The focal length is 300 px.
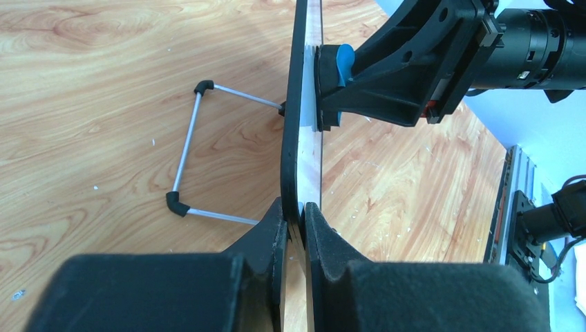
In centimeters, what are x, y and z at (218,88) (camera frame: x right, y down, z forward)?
(-9.4, -9.4, 34.8)

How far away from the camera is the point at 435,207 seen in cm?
46.6

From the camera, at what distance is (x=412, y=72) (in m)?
0.214

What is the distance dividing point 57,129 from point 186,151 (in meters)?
0.103

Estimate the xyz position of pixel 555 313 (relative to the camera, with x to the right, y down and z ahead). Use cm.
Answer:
(43.7, 24.5, 50.0)

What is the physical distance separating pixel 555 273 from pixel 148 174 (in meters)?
0.690

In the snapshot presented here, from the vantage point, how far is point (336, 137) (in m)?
0.418

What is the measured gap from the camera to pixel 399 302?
31 millimetres

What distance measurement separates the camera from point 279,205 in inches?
5.10

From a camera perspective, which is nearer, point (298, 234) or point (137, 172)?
point (298, 234)

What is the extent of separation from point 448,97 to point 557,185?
837 millimetres

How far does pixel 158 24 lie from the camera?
34.7cm

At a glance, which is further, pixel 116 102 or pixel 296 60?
pixel 116 102

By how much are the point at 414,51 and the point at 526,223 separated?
536 mm

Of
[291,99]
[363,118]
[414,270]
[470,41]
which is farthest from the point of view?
[363,118]

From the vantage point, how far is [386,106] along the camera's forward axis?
0.245 metres

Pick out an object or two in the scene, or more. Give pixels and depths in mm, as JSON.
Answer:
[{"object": "eraser", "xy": [343, 61], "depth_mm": 231}]

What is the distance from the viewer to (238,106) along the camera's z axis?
1.160ft
